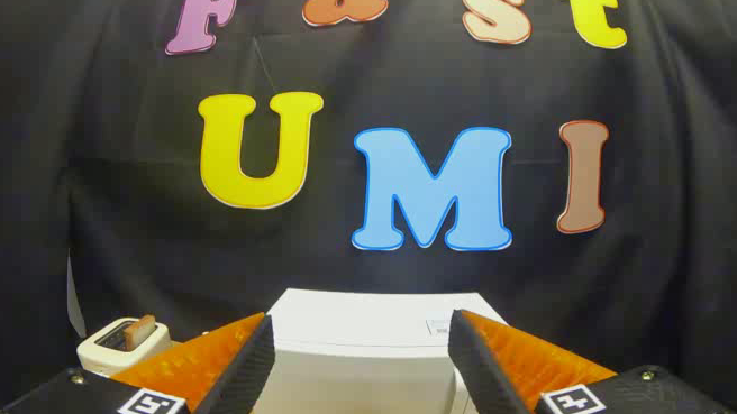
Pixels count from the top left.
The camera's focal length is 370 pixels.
In camera coordinates, point (x=353, y=35) has a depth of 80.1 cm.
The estimated depth of point (x=58, y=180) from the camera is 76.3 cm.
The z-distance from the camera to point (x=400, y=205) is 77.3 cm.
The image puts point (x=567, y=217) at a depth of 75.2 cm.
Along the camera's viewing axis, point (x=634, y=260) is 74.0 cm out.
The range from the camera to point (x=280, y=278) is 79.9 cm.
The distance from the camera to point (x=300, y=81) is 80.3 cm.
